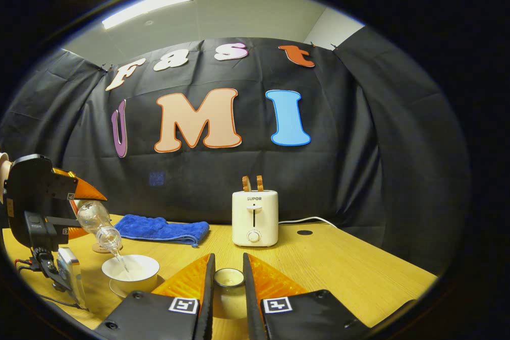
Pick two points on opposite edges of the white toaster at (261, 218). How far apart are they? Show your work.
Real size ~ 12.5 cm
Edge pixels: (232, 218), (278, 218)
Apparent size = 278 - 232 = 46 px
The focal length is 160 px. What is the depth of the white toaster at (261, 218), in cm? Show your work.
Depth = focal length * real size / apparent size = 160 * 12.5 / 46 = 43.5 cm
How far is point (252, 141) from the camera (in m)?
0.63
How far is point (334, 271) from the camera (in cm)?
22.8
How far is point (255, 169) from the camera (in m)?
0.64
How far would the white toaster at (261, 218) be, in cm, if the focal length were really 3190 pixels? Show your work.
Depth = focal length * real size / apparent size = 3190 * 12.5 / 46 = 866.8 cm
